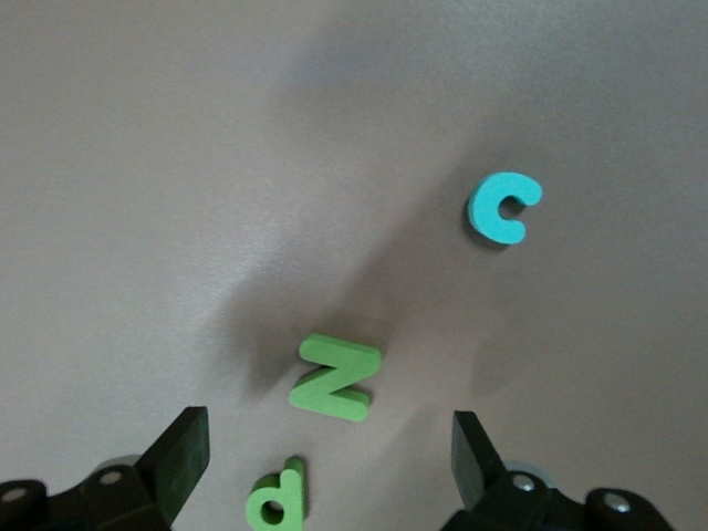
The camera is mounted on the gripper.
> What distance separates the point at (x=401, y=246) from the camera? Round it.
Maybe 6 inches.
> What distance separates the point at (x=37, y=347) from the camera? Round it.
Maybe 7 inches.
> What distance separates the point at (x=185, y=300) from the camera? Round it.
Maybe 7 inches.
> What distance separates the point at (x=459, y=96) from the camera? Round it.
Maybe 6 inches.
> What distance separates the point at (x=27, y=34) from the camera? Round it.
Maybe 6 inches.
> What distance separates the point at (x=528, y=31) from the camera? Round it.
Maybe 6 inches.
